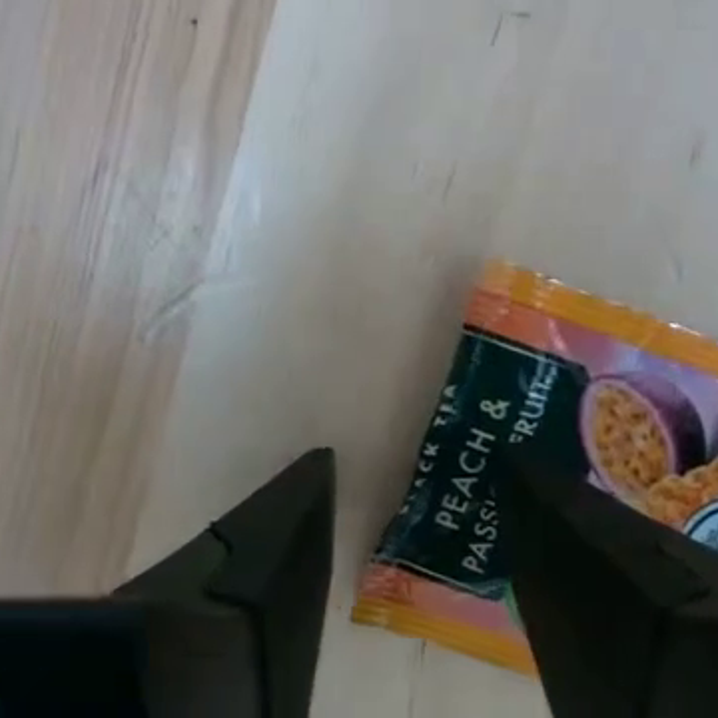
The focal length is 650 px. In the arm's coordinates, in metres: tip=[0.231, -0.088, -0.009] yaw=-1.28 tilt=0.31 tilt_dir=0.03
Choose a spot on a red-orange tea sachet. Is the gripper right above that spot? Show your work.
Red-orange tea sachet: pixel (677, 459)
Where the gripper would land: (420, 477)
Offset right in the picture ≈ 0.044 m
Offset up in the picture ≈ 0.003 m
Picture right, in the arm's axes = (cos(yaw), sin(yaw)) = (cos(-1.28), sin(-1.28)) = (0.287, -0.958)
Picture up, in the arm's axes = (-sin(yaw), cos(yaw)) = (0.958, 0.287)
Move = offset right * picture right + offset up * picture up = 0.044 * (0.287, -0.958) + 0.003 * (0.958, 0.287) = (0.016, -0.041) m
Goal = tip + move = (0.231, -0.088) + (0.016, -0.041) = (0.247, -0.129) m
Length of the move = sqrt(0.016^2 + (-0.041)^2) = 0.044 m
Lined up (within 0.02 m)? 0.044 >= 0.02, so no
